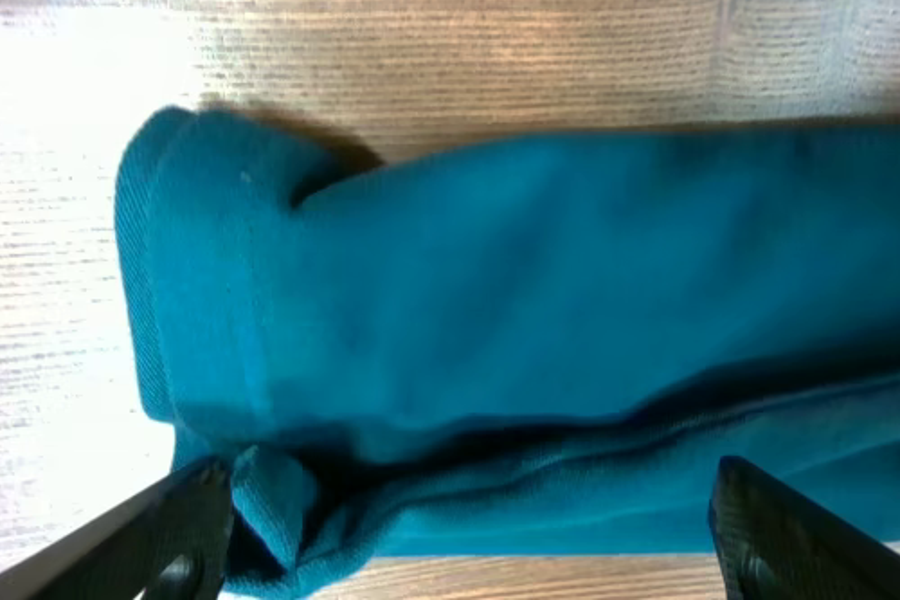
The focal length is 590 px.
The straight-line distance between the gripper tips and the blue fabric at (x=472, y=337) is 6.0 cm.
